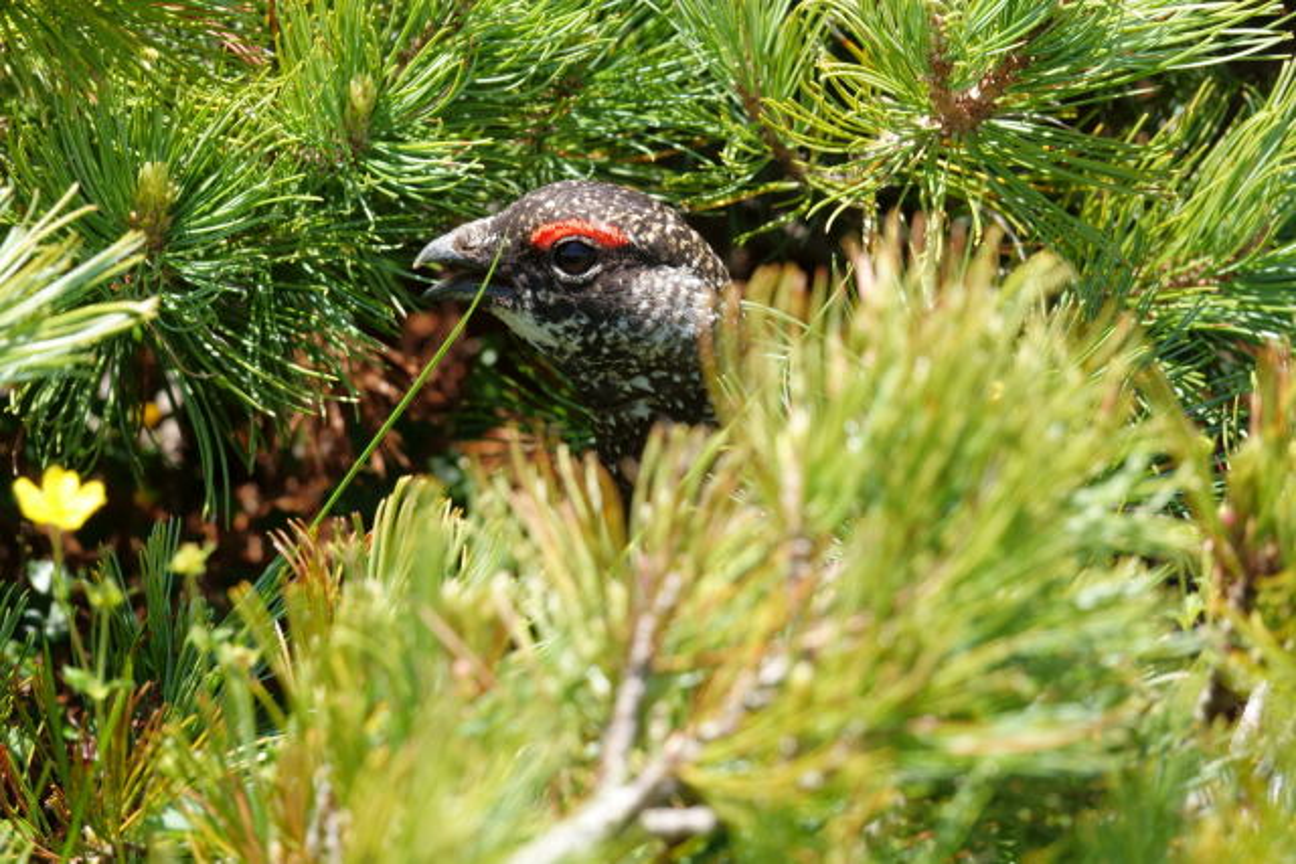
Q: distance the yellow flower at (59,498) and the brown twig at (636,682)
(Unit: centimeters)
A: Between the yellow flower at (59,498) and the brown twig at (636,682), the distance is 12cm.
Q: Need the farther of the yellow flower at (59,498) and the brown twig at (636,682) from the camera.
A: Comparing the yellow flower at (59,498) with the brown twig at (636,682), the object at greater depth is the yellow flower.
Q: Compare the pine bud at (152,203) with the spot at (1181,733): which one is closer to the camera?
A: Of the spot at (1181,733) and the pine bud at (152,203), the one nearer the lens is the spot at (1181,733).
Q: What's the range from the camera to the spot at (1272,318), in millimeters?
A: From where the picture was taken, the spot at (1272,318) is about 519mm away.
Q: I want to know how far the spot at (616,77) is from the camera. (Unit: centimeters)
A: The spot at (616,77) sits 55cm from the camera.
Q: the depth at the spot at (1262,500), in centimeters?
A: Along the camera's viewing axis, the spot at (1262,500) is 34cm out.
